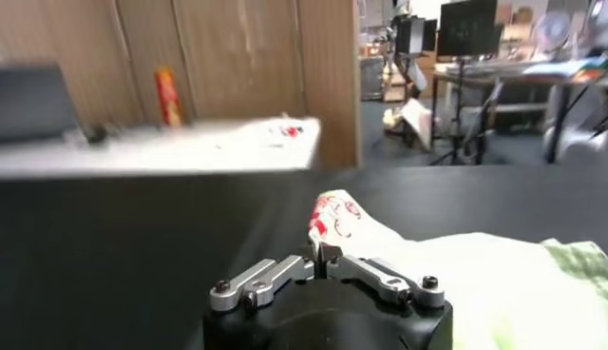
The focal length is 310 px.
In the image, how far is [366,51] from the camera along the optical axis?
20.019ft

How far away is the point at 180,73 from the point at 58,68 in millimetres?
416

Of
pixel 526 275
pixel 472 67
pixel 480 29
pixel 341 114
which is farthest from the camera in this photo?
pixel 472 67

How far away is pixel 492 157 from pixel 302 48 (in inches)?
89.04

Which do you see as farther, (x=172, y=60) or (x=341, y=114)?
(x=172, y=60)

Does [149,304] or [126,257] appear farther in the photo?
[126,257]

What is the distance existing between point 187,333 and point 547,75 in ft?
6.63

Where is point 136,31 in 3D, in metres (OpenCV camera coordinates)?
(-0.764, -0.653, 1.405)

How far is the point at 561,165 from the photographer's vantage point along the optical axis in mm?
548

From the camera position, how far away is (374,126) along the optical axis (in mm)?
4189

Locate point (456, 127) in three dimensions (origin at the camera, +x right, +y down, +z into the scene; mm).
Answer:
(1060, -333, 2164)

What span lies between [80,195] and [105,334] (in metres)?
0.42

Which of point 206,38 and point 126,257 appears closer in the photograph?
point 126,257

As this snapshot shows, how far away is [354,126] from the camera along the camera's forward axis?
102.8 centimetres

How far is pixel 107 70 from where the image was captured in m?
1.48

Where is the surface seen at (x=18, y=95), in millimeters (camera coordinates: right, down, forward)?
(-904, -253, 979)

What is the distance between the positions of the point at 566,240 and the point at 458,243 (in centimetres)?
13.4

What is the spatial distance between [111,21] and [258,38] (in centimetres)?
72.2

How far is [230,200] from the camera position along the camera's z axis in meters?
0.52

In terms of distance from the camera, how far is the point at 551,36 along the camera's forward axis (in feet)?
10.75

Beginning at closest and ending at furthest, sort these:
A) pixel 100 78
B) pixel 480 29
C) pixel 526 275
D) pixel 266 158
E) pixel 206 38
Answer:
pixel 526 275, pixel 266 158, pixel 206 38, pixel 100 78, pixel 480 29

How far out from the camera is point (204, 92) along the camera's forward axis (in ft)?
4.38

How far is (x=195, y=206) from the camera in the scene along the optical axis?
507 mm
